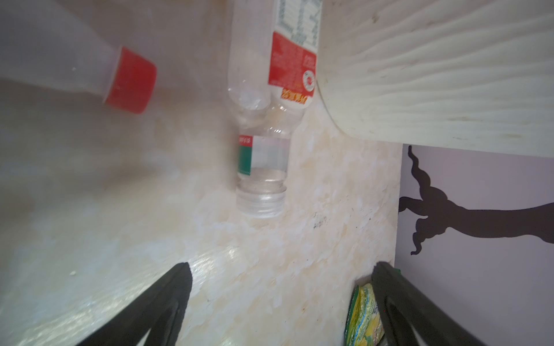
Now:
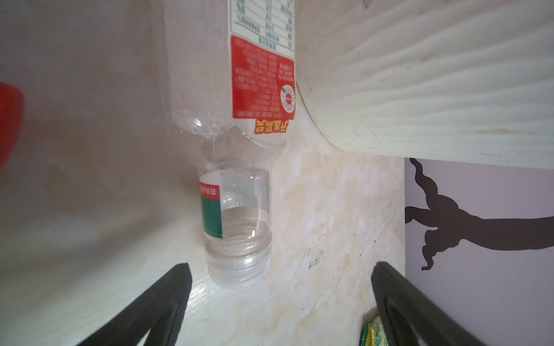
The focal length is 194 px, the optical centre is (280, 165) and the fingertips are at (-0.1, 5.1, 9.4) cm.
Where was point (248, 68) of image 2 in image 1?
[282, 54]
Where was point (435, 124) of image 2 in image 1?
[419, 112]
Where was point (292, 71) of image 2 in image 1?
[314, 62]
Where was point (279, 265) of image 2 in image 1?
[291, 220]
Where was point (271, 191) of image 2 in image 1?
[290, 157]
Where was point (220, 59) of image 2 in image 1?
[266, 47]
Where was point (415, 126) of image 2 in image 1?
[405, 113]
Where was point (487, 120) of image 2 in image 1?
[456, 109]
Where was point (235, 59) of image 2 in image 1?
[273, 46]
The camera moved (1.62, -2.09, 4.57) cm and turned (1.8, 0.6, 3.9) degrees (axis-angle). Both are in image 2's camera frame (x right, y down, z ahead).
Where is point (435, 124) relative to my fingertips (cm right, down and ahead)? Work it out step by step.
In image 1: (419, 112)
Lens distortion: small
With the camera's turn undone = (419, 112) rotated by (-1.8, -0.6, -3.9) degrees = (411, 110)
Shift in x = 411 − 435 = -24 px
Pixels from centre = 411 − 280 = 131 px
Depth = (focal length × move right − pixels from centre × move ahead) ÷ shift = (194 × 1.62 − 131 × 4.57) ÷ (-24) = (314.28 − 598.67) ÷ (-24) = -284.39 ÷ (-24) = 11.8 cm
Right of the camera ≈ 9.4 cm
Down from the camera ≈ -2.3 cm
From the fingertips = (right, down, depth) − fingertips = (9.4, -2.3, 11.8) − (-0.1, 5.1, 9.4) = (9.5, -7.4, 2.4) cm
If I closed now, would that point be between the fingertips? no
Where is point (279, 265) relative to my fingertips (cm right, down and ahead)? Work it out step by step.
In image 1: (291, 220)
Lens distortion: small
With the camera's turn undone = (291, 220) rotated by (-1.8, -0.6, -3.9) degrees = (293, 226)
Shift in y = 226 − 265 = -39 px
Pixels from centre = 226 − 165 = 61 px
Depth = (focal length × move down − pixels from centre × move ahead) ÷ shift = (194 × (-2.09) − 61 × 4.57) ÷ (-39) = (-405.46 − 278.77) ÷ (-39) = -684.23 ÷ (-39) = 17.5 cm
Right of the camera ≈ -0.1 cm
Down from the camera ≈ 8.5 cm
From the fingertips = (right, down, depth) − fingertips = (-0.1, 8.5, 17.5) − (-0.1, 5.1, 9.4) = (0.0, 3.4, 8.1) cm
If I closed now, would that point be between the fingertips? no
